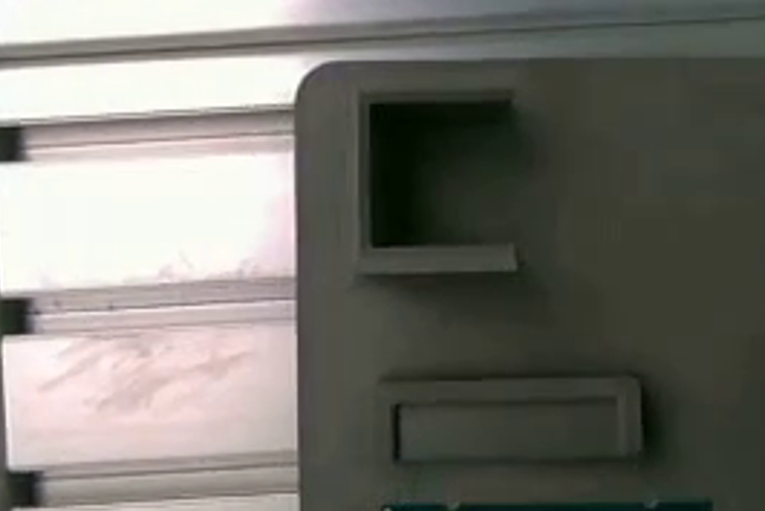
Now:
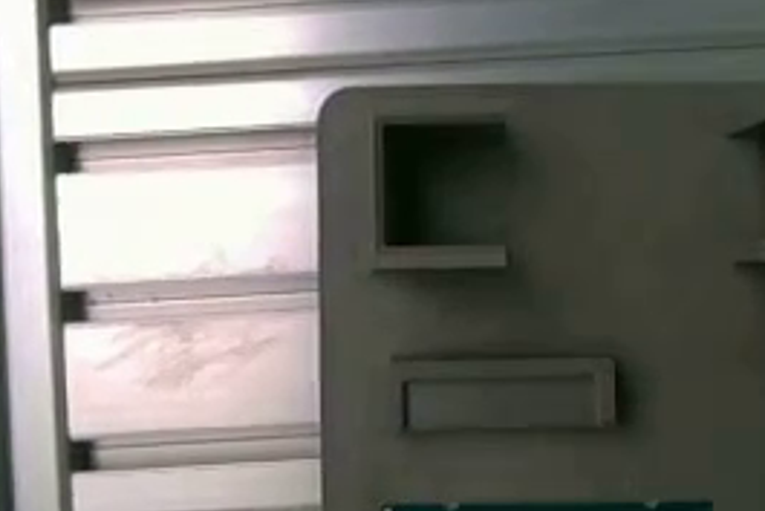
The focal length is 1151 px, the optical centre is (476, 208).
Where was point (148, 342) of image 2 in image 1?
[101, 357]
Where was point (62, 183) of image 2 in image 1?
[0, 174]
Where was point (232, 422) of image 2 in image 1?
[196, 451]
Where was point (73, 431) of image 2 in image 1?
[13, 461]
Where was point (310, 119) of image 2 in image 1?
[287, 100]
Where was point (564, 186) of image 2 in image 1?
[581, 177]
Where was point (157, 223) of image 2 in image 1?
[110, 220]
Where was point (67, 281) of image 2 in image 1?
[7, 287]
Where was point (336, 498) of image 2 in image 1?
out of view
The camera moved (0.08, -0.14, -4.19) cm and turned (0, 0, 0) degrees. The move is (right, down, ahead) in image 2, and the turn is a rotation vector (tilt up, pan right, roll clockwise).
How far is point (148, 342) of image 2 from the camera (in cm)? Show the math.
Same point in image 1: (101, 357)
Lens distortion: small
Without the rotation = (101, 357) rotated by (0, 0, 0) degrees = (101, 357)
Parallax in x = 101 - 148 = -47 px
Pixels from centre = 101 - 476 = -375 px
Depth = (focal length * move right - pixels from centre * move ahead) / parallax = (1151 * 0.08 - (-375) * (-4.19)) / (-47) = (92.08 - 1571.25) / (-47) = -1479.17 / (-47) = 31.5 cm
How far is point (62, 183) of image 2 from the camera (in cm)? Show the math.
Same point in image 1: (0, 174)
Lens distortion: small
Without the rotation = (0, 174) rotated by (0, 0, 0) degrees = (0, 174)
Parallax in x = 0 - 62 = -62 px
Pixels from centre = 0 - 476 = -476 px
Depth = (focal length * move right - pixels from centre * move ahead) / parallax = (1151 * 0.08 - (-476) * (-4.19)) / (-62) = (92.08 - 1994.44) / (-62) = -1902.36 / (-62) = 30.7 cm
